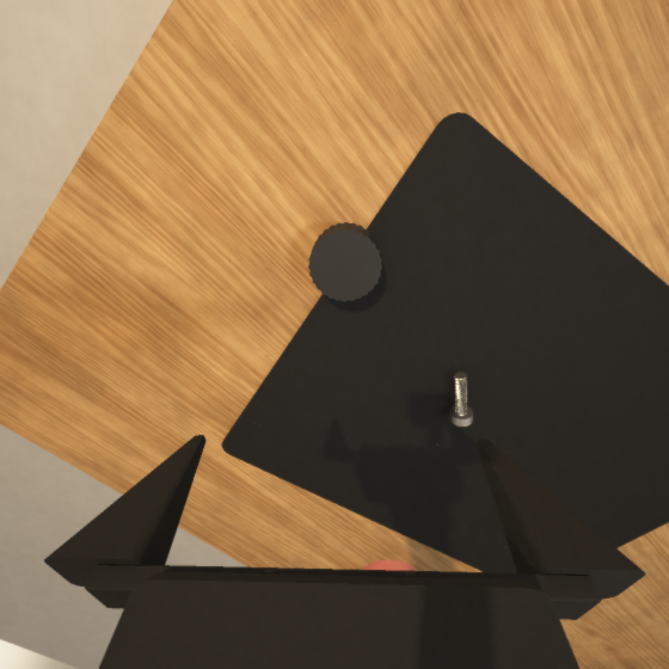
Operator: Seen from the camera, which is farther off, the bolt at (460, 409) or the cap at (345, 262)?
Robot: The bolt is further.
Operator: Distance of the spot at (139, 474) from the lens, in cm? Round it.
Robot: Roughly 44cm.
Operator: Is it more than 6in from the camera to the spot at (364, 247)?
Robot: yes
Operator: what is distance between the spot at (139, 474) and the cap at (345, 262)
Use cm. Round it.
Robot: Somewhere around 41cm.
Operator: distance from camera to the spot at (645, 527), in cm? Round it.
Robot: 44cm from the camera.
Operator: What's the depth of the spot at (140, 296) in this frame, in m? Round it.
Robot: Looks like 0.32m.
